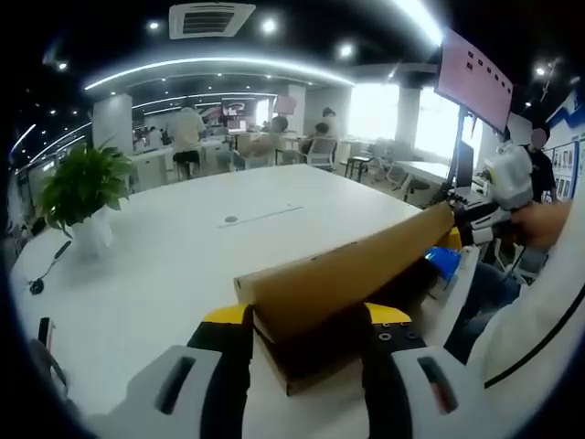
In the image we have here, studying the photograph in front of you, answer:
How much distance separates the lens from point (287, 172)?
1.071m

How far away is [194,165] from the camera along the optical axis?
2360mm

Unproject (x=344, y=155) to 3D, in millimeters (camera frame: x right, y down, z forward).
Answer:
(851, -1388, 3782)

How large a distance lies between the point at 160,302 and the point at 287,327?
325 millimetres

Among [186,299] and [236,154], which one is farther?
[236,154]

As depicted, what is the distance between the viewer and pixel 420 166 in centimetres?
202.2

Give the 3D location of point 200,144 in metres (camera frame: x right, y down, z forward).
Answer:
(-1.369, -1.044, 2.179)

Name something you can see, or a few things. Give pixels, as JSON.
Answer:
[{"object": "lid", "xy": [343, 270]}]

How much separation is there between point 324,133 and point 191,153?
208.1 cm

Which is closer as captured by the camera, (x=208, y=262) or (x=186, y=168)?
(x=208, y=262)

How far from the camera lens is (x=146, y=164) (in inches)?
81.84

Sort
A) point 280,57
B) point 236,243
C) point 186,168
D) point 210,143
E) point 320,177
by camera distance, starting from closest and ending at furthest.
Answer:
1. point 236,243
2. point 320,177
3. point 186,168
4. point 210,143
5. point 280,57

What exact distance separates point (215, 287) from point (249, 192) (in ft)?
1.662

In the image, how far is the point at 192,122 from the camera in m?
1.948

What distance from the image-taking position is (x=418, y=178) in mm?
1902

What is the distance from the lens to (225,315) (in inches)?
3.40

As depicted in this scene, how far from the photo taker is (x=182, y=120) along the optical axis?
1859 millimetres

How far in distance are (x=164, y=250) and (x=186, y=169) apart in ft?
7.921
